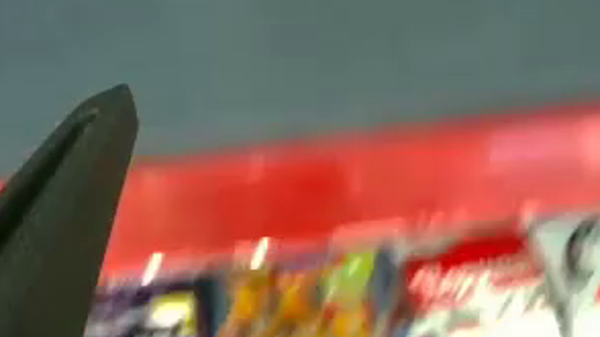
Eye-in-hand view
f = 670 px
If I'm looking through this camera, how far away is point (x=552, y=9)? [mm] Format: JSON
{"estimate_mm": 269}
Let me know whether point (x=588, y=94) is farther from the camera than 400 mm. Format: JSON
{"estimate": false}
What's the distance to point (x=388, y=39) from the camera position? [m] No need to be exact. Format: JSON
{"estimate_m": 0.26}
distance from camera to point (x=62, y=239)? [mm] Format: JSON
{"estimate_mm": 96}
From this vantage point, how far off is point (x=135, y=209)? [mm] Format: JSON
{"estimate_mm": 233}
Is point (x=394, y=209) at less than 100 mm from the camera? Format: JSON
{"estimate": false}
